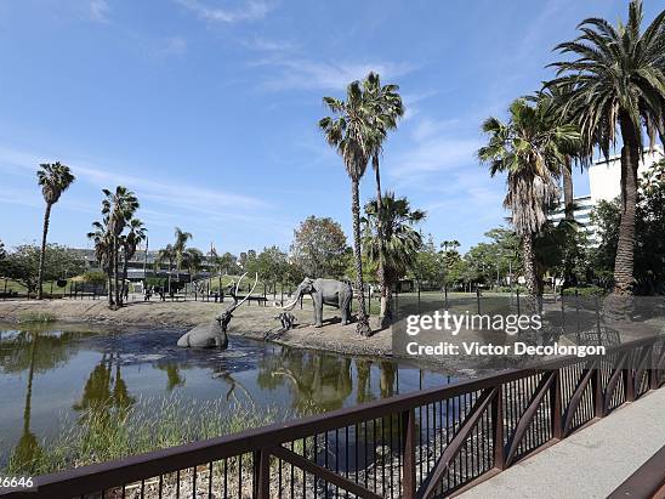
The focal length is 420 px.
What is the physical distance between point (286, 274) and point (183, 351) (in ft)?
116

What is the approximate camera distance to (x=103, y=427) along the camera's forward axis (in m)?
8.58

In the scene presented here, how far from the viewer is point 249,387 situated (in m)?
13.4

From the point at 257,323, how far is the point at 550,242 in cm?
1681

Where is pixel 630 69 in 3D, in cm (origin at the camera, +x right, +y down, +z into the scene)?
(1111, -670, 1578)

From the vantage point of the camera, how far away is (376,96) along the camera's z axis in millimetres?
23267

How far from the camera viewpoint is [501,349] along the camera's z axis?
17.6 metres

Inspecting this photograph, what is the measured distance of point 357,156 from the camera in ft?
69.8

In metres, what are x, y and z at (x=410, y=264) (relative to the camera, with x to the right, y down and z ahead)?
(4.25, 0.79, 22.80)

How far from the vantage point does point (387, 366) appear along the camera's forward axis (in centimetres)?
1701

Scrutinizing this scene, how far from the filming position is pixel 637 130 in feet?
53.1

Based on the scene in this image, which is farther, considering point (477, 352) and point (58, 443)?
point (477, 352)

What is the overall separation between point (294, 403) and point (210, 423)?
391 centimetres

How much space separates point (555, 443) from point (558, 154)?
12781 millimetres

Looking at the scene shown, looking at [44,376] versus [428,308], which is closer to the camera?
[44,376]

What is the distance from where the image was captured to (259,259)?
2328 inches

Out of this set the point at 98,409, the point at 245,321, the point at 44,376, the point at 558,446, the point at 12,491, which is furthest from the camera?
the point at 245,321

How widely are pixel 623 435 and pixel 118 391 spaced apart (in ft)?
41.8

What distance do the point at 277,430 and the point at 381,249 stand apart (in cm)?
1961

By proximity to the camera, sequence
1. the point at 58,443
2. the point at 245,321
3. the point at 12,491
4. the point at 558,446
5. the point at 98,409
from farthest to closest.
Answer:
the point at 245,321
the point at 98,409
the point at 58,443
the point at 558,446
the point at 12,491

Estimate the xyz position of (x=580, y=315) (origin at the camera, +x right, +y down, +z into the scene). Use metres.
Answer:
(10.73, 2.84, 18.27)

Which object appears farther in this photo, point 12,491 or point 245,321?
point 245,321

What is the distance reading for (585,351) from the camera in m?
9.27
